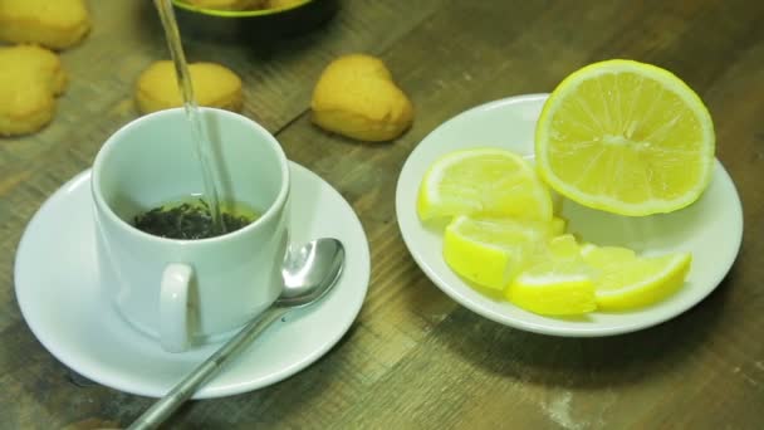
Question: How much distance separates the camera from the cookie on table seen at column 201, row 81? Tell me briefly.
Answer: 63.9 cm.

Question: Estimate depth: the white teacup. Tell me briefly.
Answer: About 49.1 cm.

Question: How far is the lemon slice seen at column 626, row 140 from me, looking through this camera? Answer in a sentence.
Answer: The depth is 58.8 cm.

Question: Is the camera closer to the point at column 136, row 79 than to the point at column 269, row 288? (Y/N)
Answer: N

Question: By what amount is the point at column 13, row 6 deeper than the white saucer seen at column 141, row 357? Tell me briefly.
Answer: Looks like 14.3 cm.

Question: Depth estimate for the point at column 542, row 248, please. Tell me briefly.
Answer: 56.5 cm or so.

